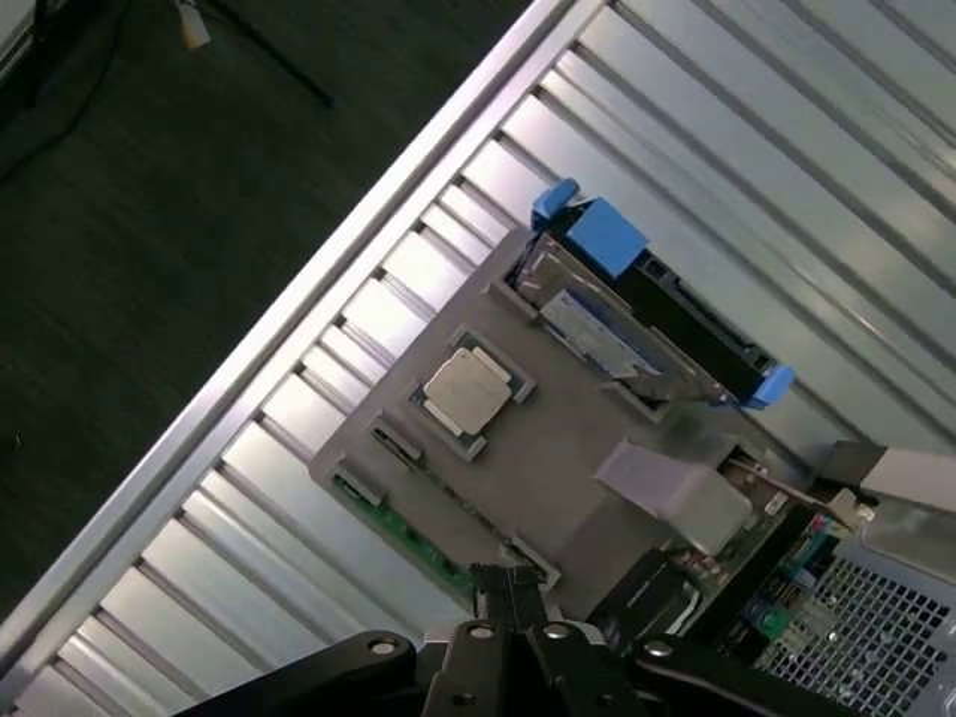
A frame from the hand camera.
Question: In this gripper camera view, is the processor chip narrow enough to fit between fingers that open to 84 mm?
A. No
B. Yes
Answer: B

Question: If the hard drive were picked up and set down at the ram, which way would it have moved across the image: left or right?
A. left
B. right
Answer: A

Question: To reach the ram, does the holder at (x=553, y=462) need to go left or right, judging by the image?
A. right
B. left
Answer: B

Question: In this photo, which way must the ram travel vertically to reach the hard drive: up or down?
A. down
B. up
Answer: B

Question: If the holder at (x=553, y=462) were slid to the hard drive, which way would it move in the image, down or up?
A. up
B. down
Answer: A

